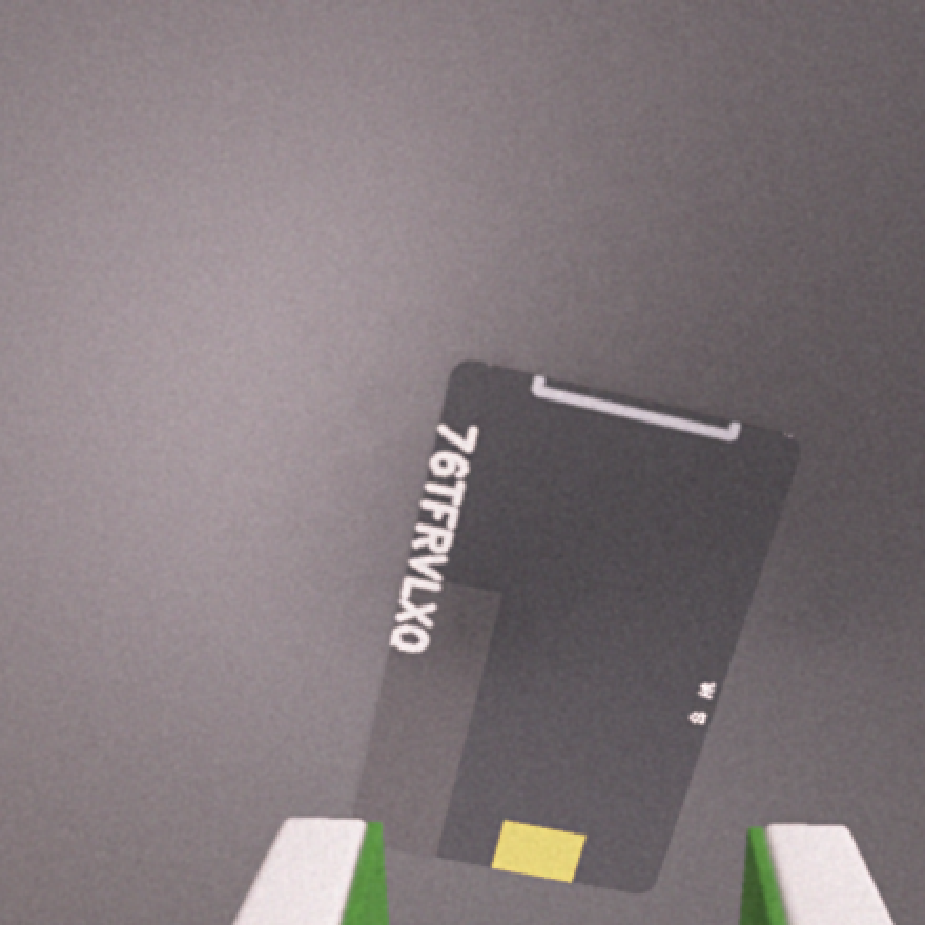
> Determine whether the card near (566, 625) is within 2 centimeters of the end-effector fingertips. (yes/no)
No
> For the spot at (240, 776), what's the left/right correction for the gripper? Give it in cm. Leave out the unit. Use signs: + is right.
-5.4
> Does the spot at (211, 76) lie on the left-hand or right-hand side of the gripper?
left
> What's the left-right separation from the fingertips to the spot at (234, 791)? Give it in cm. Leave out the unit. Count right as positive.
-5.5
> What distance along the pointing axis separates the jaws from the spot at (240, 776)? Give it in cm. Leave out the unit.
5.0
